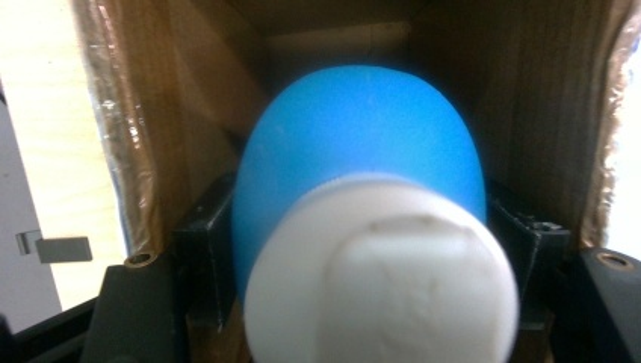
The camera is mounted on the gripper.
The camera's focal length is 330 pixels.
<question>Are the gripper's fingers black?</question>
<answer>Yes, the gripper's fingers are black.</answer>
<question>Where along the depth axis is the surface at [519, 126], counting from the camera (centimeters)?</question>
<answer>8.0</answer>
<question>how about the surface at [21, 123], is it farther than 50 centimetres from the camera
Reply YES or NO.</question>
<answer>NO.</answer>
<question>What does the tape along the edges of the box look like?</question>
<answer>It looks shiny and wrinkled.</answer>
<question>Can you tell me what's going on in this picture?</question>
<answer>A blue object with a rounded white end is held between black gripper fingers. Behind it is the inside of a brown cardboard box with shiny tape along its edges. A pale wood-like surface and a grey area show at the left.</answer>
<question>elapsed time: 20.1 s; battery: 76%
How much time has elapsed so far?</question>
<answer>20.1 s</answer>
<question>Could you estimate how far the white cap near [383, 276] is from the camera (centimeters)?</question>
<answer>5.2</answer>
